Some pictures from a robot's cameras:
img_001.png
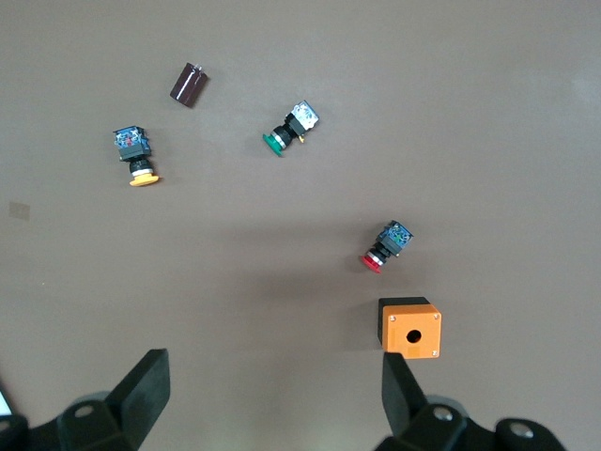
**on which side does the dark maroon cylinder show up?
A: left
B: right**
A

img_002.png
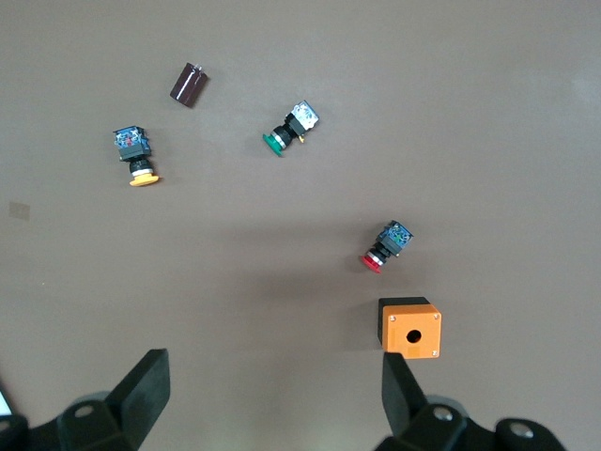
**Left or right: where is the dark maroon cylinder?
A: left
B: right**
A

